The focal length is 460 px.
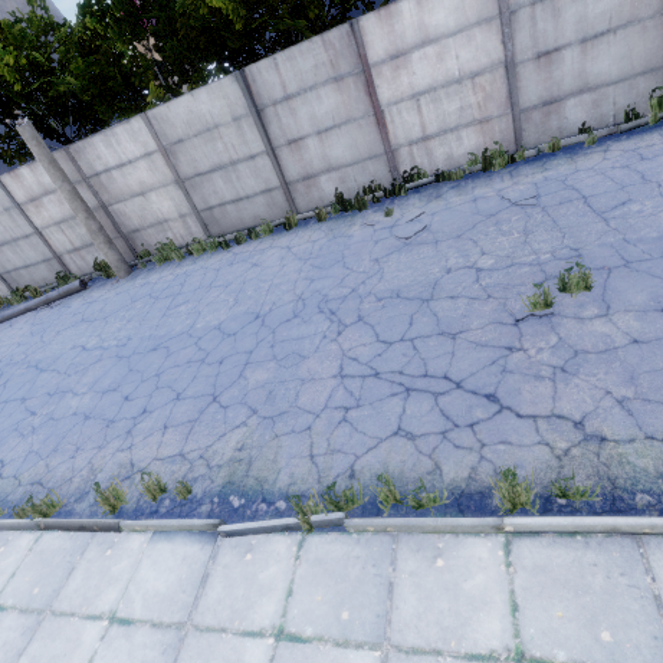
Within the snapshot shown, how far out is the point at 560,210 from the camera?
8.24 m

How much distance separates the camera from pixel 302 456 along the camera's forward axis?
18.6 ft

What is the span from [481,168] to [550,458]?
8180 millimetres

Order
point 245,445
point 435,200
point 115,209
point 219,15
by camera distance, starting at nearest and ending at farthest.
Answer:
point 245,445, point 435,200, point 219,15, point 115,209

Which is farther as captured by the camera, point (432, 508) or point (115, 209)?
point (115, 209)

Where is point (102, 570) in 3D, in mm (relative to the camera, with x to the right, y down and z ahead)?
(-2714, 2829, 5308)

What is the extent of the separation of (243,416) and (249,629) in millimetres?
2983

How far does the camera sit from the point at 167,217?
45.2 feet

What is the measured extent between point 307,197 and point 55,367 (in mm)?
7570

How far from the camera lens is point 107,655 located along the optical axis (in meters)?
4.44

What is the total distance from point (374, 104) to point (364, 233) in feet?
10.4

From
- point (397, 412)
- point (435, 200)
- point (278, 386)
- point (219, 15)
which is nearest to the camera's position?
point (397, 412)

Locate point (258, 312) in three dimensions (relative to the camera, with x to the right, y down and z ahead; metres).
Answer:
(-1.47, -0.37, 9.14)

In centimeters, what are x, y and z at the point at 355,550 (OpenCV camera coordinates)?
(23, 214, 446)

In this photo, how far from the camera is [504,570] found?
3.88m

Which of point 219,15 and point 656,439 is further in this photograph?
point 219,15

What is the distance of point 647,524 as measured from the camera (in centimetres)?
367

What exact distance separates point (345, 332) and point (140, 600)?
14.9 ft

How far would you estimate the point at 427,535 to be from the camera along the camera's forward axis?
14.2ft

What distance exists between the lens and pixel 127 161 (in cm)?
1288

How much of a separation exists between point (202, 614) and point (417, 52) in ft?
36.0

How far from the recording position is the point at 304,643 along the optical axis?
155 inches

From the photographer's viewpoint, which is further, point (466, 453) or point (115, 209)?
point (115, 209)
